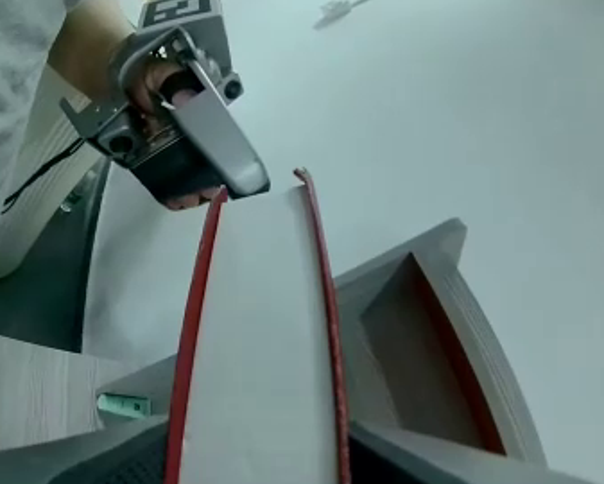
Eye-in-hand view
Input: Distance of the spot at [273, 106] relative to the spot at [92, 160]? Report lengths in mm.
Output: roughly 493 mm
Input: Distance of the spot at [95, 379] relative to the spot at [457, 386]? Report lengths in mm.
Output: roughly 571 mm
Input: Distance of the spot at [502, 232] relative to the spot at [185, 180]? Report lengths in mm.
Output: roughly 411 mm
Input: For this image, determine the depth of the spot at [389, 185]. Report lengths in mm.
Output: roughly 464 mm
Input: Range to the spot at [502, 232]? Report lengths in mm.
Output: roughly 352 mm
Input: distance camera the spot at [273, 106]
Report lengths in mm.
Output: roughly 735 mm
